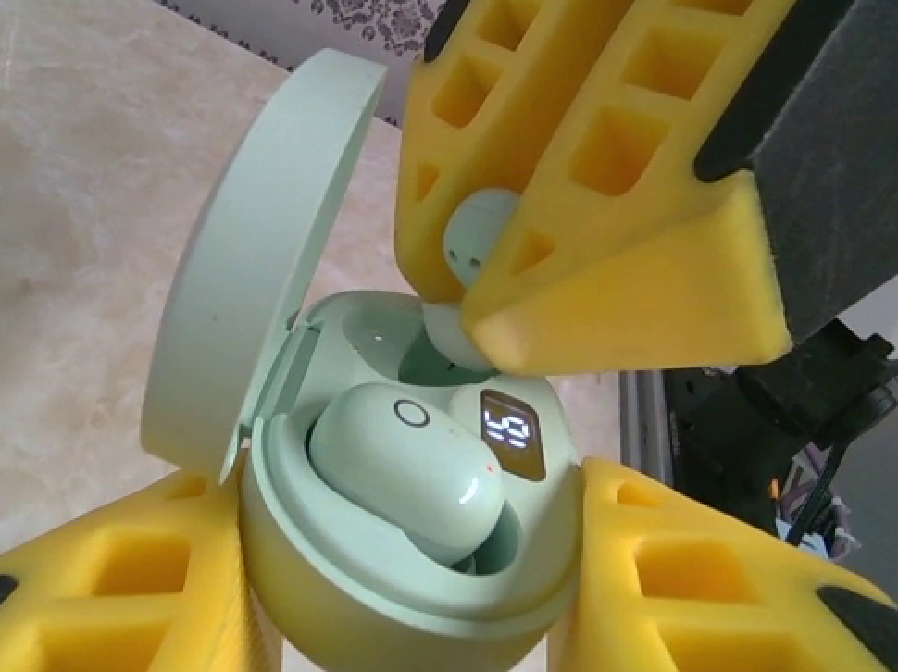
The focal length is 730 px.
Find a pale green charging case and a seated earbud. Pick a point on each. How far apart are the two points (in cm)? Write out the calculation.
Pale green charging case: pixel (365, 626), depth ~ 6.6 cm
Seated earbud: pixel (410, 467), depth ~ 7.2 cm
Gap in the image plane ~ 1.3 cm
Depth gap = 7.2 - 6.6 = 0.6 cm
Total distance = sqrt(gap in the image plane**2 + depth gap**2) = sqrt(1.3**2 + 0.6**2) = 1.4 cm
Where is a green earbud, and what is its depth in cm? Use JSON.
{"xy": [476, 236], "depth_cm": 9.8}
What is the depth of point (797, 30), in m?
0.073
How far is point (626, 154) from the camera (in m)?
0.089
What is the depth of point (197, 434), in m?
0.071
